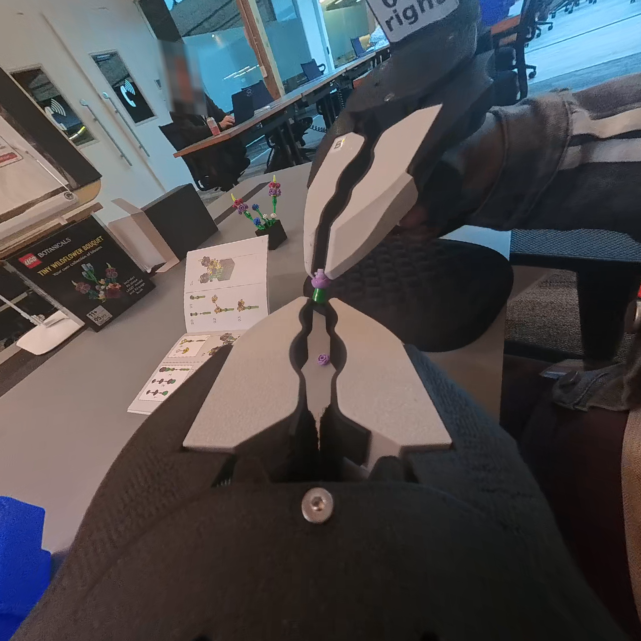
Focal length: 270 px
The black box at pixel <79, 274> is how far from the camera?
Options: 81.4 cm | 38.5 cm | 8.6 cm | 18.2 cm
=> 38.5 cm
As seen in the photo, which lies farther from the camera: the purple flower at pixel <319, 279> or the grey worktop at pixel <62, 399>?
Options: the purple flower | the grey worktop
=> the grey worktop
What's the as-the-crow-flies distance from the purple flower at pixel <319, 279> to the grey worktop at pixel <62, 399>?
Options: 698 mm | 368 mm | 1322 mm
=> 368 mm
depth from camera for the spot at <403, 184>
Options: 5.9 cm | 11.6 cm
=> 11.6 cm
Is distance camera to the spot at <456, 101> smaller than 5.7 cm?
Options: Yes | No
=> No
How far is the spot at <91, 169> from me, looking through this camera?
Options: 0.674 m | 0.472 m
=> 0.472 m
